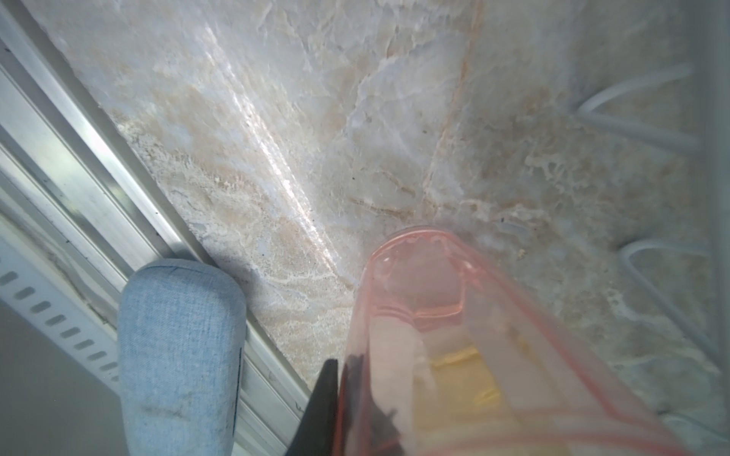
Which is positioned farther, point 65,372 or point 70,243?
point 65,372

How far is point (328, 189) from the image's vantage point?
122 mm

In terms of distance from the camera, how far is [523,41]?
0.10 m

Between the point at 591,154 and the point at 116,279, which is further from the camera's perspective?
the point at 116,279

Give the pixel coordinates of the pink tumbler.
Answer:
(415,316)

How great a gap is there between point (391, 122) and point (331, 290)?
0.290 feet

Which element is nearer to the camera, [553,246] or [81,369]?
[553,246]

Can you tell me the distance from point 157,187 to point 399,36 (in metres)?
0.13

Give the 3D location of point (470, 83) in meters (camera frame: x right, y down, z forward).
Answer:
(0.050, -0.054, 0.101)

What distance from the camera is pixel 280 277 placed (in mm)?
144

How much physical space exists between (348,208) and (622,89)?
117 mm

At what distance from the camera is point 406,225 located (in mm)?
128

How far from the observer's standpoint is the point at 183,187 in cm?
12.5

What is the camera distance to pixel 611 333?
0.15 meters

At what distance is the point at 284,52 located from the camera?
100 millimetres

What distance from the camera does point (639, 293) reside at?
139mm

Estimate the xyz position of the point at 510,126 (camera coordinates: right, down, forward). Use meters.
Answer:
(0.069, -0.040, 0.107)

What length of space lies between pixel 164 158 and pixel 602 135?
7.55 inches
